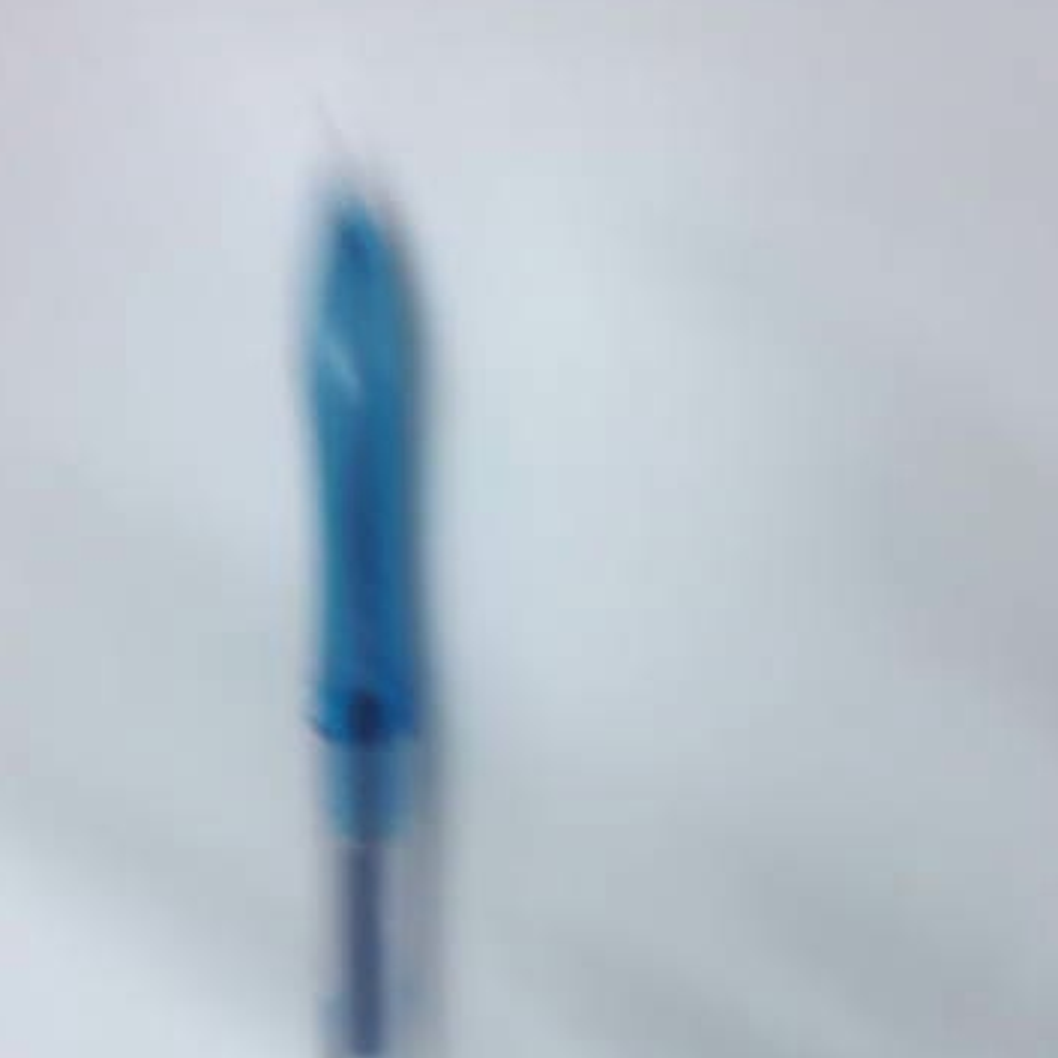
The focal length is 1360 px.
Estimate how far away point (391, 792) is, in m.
0.159
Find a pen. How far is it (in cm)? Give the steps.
Position in the image: (361, 331)
Opposite edges: (325, 772), (415, 771)
Apparent size = sqrt((415 - 325)^2 + (772 - 771)^2) = 90 px
Real size: about 1.0 cm
Depth = focal length * real size / apparent size = 1360 * 1.0 / 90 = 15.1 cm
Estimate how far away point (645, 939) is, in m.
0.161
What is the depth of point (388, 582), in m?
0.149
